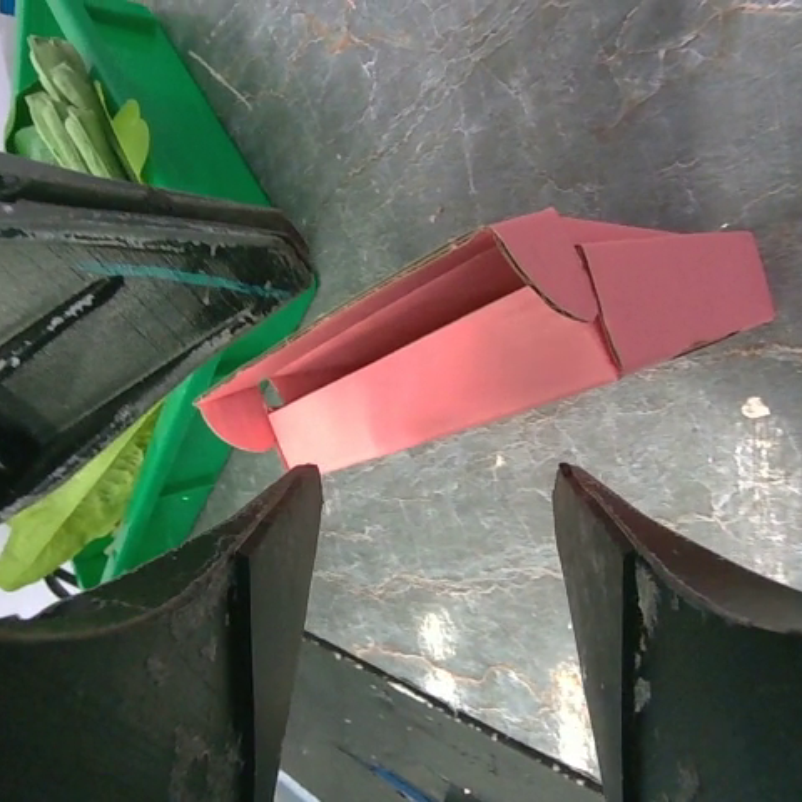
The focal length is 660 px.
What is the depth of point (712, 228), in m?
0.179
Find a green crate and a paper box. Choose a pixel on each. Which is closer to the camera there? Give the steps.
Green crate: pixel (119, 37), depth ≈ 33.0 cm
Paper box: pixel (538, 308), depth ≈ 11.9 cm
Comparison: 11.9 < 33.0
Closer: paper box
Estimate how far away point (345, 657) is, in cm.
36.2
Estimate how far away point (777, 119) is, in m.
0.163
